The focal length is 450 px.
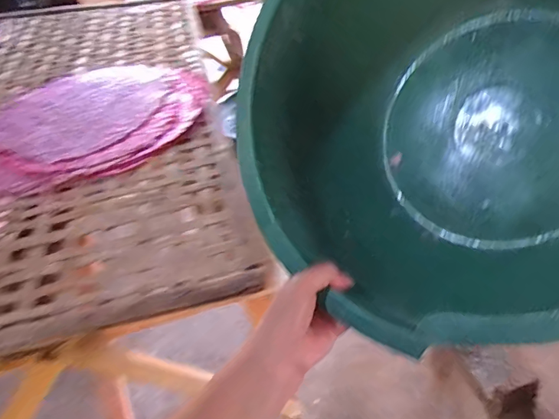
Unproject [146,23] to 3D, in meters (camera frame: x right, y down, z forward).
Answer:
(-0.370, -0.517, 1.286)

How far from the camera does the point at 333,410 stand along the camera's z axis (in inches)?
54.62

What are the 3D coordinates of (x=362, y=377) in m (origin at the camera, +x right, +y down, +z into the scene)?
(0.266, 0.537, 1.432)

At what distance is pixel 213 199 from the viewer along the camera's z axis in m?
0.658

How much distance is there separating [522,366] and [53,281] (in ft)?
4.413

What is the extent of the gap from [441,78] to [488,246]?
0.700 feet

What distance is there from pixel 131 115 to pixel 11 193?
0.240 m

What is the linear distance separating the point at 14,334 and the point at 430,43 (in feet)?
1.931

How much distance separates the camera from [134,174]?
28.76 inches

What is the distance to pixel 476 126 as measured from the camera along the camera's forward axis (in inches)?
20.83

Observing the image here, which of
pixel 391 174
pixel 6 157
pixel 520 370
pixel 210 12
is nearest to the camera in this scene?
pixel 391 174

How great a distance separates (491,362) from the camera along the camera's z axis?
1388 mm

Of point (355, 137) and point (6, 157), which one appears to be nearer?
point (355, 137)

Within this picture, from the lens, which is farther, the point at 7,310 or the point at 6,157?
the point at 6,157

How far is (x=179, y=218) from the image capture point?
63.6cm

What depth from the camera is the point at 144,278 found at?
56.3cm

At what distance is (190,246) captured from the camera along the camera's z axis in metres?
0.594

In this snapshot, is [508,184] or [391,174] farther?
[391,174]

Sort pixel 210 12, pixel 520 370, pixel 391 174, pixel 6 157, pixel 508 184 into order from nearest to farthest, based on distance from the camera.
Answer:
pixel 508 184
pixel 391 174
pixel 6 157
pixel 520 370
pixel 210 12

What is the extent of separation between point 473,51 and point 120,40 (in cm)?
96.4

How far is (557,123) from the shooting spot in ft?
1.578

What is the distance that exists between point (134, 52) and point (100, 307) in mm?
811

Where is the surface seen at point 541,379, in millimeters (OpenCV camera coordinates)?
(779, 507, 1306)
